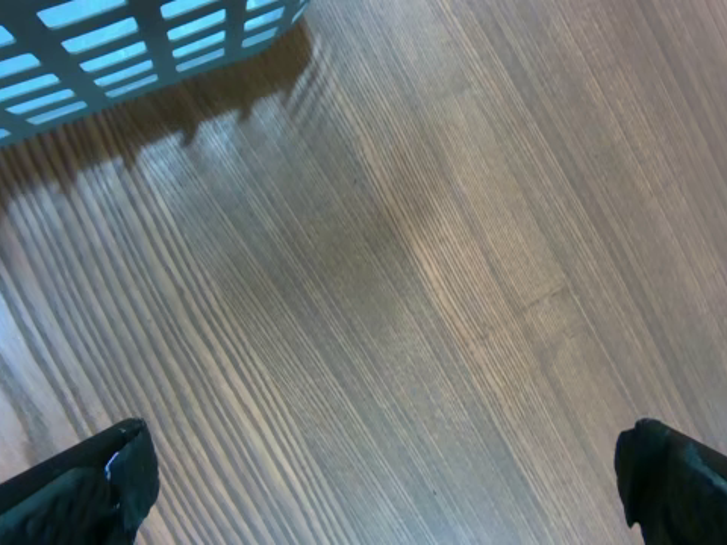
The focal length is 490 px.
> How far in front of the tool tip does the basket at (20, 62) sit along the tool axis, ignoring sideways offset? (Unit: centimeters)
Close to 11.8 cm.
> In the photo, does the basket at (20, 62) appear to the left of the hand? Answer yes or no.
Yes
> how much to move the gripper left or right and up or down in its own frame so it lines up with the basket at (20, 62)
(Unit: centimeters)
Move the gripper 13.3 cm to the left and 6.4 cm up.
